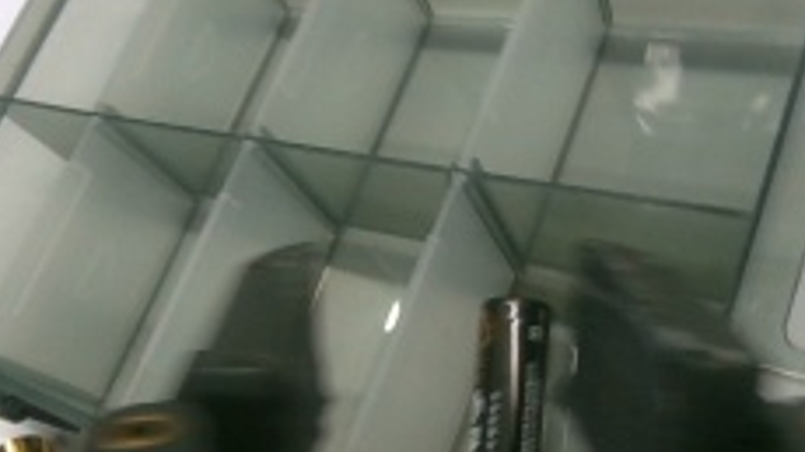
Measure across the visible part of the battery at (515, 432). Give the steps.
True size ≈ 1.3 cm
Edges: (471, 430), (541, 434)
Size in the image = √((541 − 471)² + (434 − 430)²) = 70 px
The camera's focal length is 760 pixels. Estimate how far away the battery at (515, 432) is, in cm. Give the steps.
Depth = focal length × true size / size in the image = 760 × 1.3 / 70 = 14.1 cm
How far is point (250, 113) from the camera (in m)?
0.22
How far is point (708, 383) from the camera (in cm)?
7.5
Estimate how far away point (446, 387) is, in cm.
14.9
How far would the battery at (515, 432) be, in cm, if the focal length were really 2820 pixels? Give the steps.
Depth = focal length × true size / size in the image = 2820 × 1.3 / 70 = 52.4 cm
